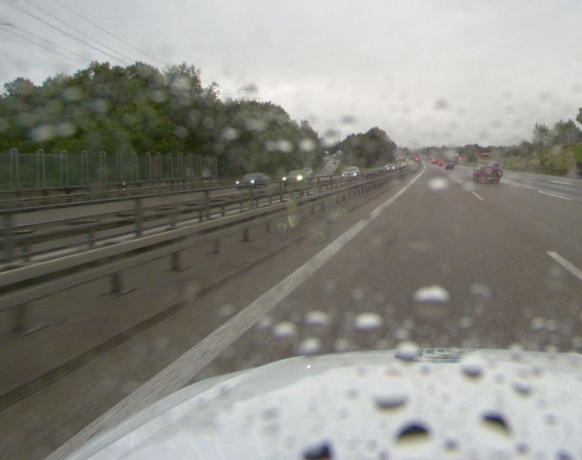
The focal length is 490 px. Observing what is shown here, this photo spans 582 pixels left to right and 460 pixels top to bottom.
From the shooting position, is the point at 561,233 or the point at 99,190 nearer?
the point at 561,233

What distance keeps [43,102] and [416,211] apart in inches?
2262

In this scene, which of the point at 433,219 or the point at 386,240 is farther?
the point at 433,219

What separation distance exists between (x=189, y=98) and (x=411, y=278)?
58.3 meters

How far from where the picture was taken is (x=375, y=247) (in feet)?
30.6

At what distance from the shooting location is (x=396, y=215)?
14.6 meters

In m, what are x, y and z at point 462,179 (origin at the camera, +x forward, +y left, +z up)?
(34.49, -12.51, 3.52)

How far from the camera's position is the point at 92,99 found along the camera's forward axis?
2652 inches

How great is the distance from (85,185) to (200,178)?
17766 mm

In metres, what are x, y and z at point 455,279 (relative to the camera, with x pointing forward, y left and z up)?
(6.33, -2.17, -0.68)

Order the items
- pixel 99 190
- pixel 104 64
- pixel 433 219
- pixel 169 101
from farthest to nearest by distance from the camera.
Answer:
pixel 104 64 → pixel 169 101 → pixel 99 190 → pixel 433 219

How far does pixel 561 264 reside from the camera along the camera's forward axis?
675cm

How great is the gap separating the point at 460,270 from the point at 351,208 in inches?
392

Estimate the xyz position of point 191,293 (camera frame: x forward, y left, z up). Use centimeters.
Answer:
(652, 106, -70)

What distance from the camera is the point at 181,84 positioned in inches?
2372

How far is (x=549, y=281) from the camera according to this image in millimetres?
5829

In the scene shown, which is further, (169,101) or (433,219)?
(169,101)

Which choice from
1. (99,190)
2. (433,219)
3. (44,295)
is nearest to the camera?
(44,295)

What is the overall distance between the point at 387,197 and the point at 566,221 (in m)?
12.0

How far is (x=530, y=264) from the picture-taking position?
6.88 metres

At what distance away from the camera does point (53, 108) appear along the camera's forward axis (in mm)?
63454

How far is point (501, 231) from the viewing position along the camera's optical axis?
1028 centimetres

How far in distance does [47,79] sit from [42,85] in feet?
4.41
